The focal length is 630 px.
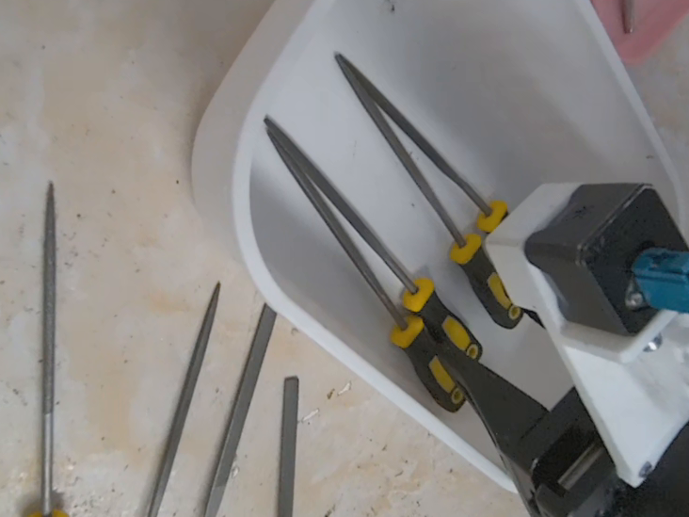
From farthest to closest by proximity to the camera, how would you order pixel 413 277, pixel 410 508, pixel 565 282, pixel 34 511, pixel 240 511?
pixel 410 508 > pixel 413 277 > pixel 240 511 > pixel 34 511 > pixel 565 282

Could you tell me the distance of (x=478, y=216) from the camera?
33.4 centimetres

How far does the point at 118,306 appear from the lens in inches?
9.18

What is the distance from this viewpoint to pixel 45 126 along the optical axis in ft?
0.667

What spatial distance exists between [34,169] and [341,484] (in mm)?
208

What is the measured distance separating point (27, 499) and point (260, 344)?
10.7 cm

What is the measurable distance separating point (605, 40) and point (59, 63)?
0.701ft

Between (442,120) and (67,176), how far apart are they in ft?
0.578

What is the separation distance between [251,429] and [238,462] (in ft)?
0.049

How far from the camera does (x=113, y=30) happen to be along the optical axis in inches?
8.28

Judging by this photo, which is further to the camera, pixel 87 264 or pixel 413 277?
pixel 413 277

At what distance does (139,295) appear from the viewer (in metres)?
0.237

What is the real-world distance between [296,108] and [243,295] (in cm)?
7.7

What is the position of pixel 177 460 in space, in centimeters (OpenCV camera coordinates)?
(-7.2, 8.0, 26.4)

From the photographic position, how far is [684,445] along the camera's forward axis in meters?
0.214

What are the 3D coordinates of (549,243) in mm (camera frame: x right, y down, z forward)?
(55, -4, 180)

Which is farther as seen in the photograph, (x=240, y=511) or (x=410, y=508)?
(x=410, y=508)

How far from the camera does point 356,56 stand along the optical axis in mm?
270

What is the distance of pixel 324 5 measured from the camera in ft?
0.603

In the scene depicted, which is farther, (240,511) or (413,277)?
(413,277)

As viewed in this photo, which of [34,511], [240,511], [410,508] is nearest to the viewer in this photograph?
[34,511]

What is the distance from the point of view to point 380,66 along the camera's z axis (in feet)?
0.915

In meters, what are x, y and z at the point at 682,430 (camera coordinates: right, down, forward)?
(0.105, 0.050, 0.216)
